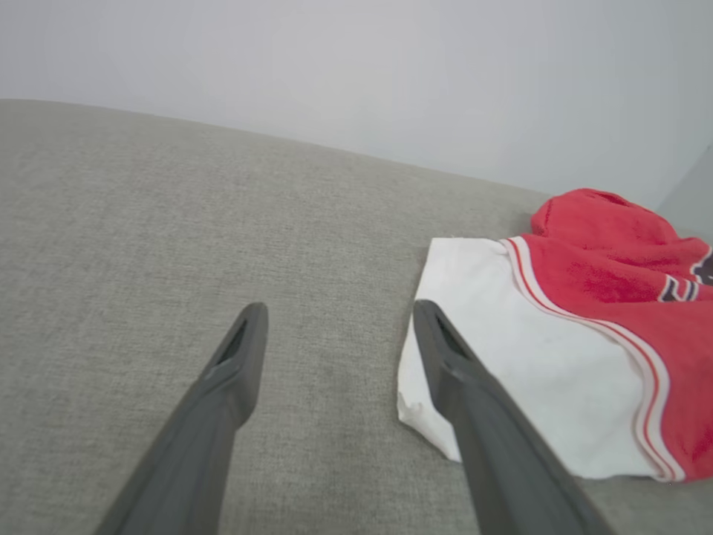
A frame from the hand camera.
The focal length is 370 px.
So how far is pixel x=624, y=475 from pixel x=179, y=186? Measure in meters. About 0.306 m
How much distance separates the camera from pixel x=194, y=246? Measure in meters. About 0.210 m
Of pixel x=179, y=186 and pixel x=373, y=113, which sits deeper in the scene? Pixel x=373, y=113
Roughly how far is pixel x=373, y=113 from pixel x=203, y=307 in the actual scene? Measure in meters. About 0.399 m
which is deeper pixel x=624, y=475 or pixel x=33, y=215 Pixel x=33, y=215
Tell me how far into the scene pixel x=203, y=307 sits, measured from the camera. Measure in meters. About 0.180 m
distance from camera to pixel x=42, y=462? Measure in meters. About 0.121 m
